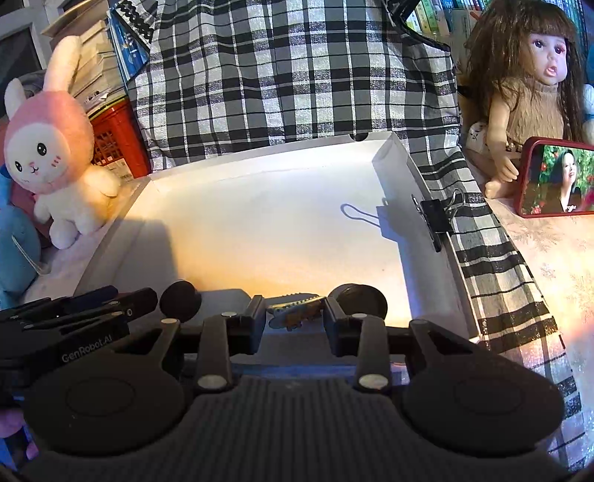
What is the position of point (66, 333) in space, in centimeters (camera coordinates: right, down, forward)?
(-11.5, 4.9, 9.8)

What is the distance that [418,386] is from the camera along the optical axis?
51 millimetres

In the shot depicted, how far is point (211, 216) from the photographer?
27.5 cm

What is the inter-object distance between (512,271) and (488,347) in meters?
0.066

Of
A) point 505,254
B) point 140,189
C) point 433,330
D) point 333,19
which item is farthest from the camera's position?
point 140,189

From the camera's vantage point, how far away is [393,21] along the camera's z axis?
207 millimetres

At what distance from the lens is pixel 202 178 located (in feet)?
1.029

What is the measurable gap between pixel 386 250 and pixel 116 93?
420mm

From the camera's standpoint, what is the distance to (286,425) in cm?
4.3

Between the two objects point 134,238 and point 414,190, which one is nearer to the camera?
point 414,190

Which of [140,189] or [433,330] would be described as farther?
[140,189]

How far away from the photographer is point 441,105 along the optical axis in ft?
0.821

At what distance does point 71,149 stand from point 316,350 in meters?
0.374

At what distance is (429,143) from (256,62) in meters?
0.215

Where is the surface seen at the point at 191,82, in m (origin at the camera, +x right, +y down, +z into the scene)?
(-0.123, -0.184, 0.279)

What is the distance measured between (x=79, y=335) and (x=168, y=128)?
282mm

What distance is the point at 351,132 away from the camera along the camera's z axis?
0.942 feet

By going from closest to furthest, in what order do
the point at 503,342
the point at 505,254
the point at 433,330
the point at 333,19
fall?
1. the point at 433,330
2. the point at 503,342
3. the point at 505,254
4. the point at 333,19

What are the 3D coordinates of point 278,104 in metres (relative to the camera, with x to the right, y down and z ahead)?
(-0.017, -0.147, 0.285)

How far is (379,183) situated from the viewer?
259mm

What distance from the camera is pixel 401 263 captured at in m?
0.190

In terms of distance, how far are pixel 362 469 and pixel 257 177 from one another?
0.296 metres

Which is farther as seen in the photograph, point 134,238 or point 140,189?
point 140,189
